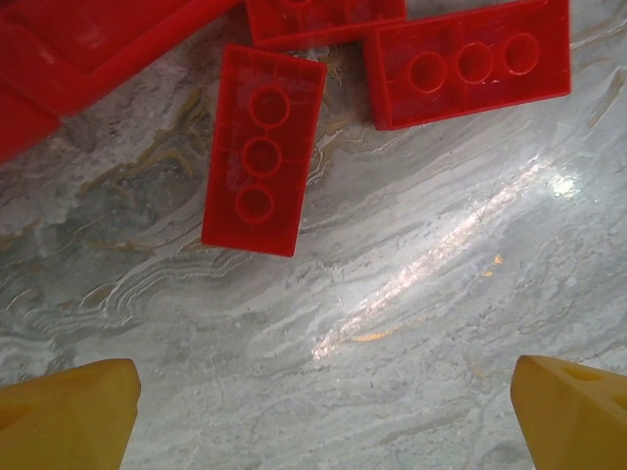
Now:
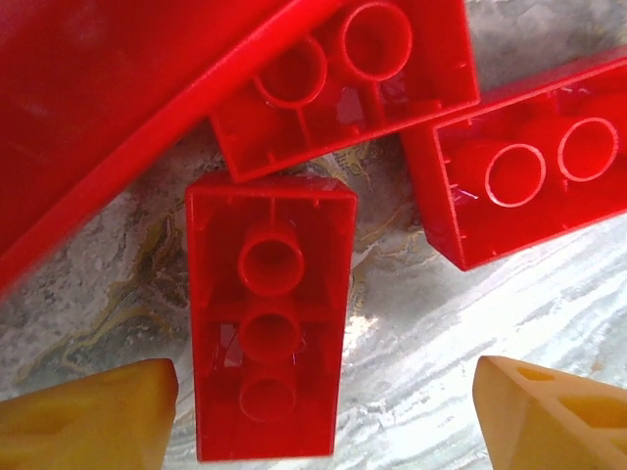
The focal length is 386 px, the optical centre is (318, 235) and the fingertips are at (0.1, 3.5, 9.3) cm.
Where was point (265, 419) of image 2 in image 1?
[250, 218]
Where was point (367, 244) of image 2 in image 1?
[336, 130]
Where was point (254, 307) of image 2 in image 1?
[254, 135]
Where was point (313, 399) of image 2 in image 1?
[284, 212]
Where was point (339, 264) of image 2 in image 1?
[310, 113]
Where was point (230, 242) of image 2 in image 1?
[245, 91]
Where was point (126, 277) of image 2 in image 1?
[168, 127]
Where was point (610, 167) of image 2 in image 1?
[488, 78]
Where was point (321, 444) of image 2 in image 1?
[285, 246]
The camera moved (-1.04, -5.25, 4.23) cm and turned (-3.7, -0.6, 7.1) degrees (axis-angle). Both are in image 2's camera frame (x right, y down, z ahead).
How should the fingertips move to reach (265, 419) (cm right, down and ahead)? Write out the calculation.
Same point in image 1: (250, 218)
Lens distortion: small
With the camera's turn undone = (250, 218) rotated by (3.7, 0.6, -7.1) degrees = (251, 201)
Shift in y = 201 - 419 = -218 px
Pixels from centre = 201 - 235 = -34 px
Depth = (focal length * move down - pixels from centre * move ahead) / shift = (386 * (-5.25) - (-34) * 4.23) / (-218) = (-2026.5 - (-143.82)) / (-218) = -1882.68 / (-218) = 8.6 cm
Right of the camera = (x - centre x) * depth / focal length = (265 - 318) * 8.6 / 386 = -1.2 cm
Down from the camera = (y - centre y) * depth / focal length = (419 - 235) * 8.6 / 386 = 4.1 cm
From the fingertips = (right, down, depth) - fingertips = (-1.2, 4.1, 8.6) - (0.1, 3.5, 9.3) = (-1.3, 0.6, -0.7) cm
Between the fingers? yes
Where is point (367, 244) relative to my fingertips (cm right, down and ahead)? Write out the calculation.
Same point in image 1: (336, 130)
Lens distortion: small
With the camera's turn undone = (336, 130) rotated by (3.7, 0.6, -7.1) degrees = (325, 101)
Shift in y = 101 - 244 = -143 px
Pixels from centre = 101 - 235 = -134 px
Depth = (focal length * move down - pixels from centre * move ahead) / shift = (386 * (-5.25) - (-134) * 4.23) / (-143) = (-2026.5 - (-566.82)) / (-143) = -1459.68 / (-143) = 10.2 cm
Right of the camera = (x - centre x) * depth / focal length = (367 - 318) * 10.2 / 386 = 1.3 cm
Down from the camera = (y - centre y) * depth / focal length = (244 - 235) * 10.2 / 386 = 0.2 cm
From the fingertips = (right, down, depth) - fingertips = (1.3, 0.2, 10.2) - (0.1, 3.5, 9.3) = (1.2, -3.3, 0.9) cm
Between the fingers? no
